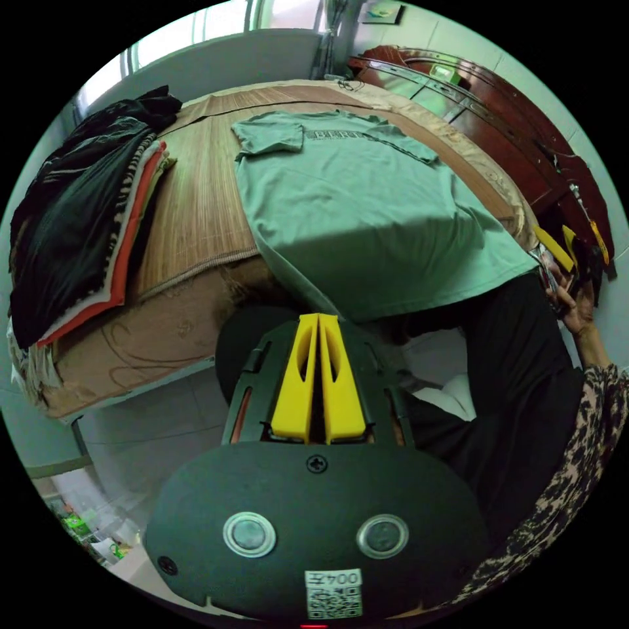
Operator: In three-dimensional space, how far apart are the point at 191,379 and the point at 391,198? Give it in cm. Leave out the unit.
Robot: 93.7
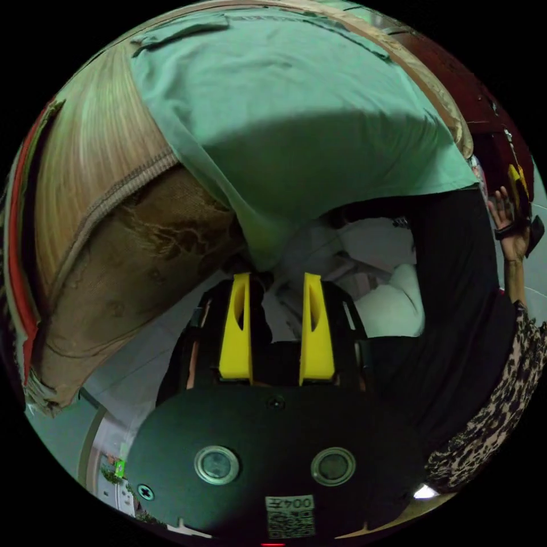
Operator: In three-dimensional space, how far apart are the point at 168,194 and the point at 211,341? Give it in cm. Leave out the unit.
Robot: 9.5
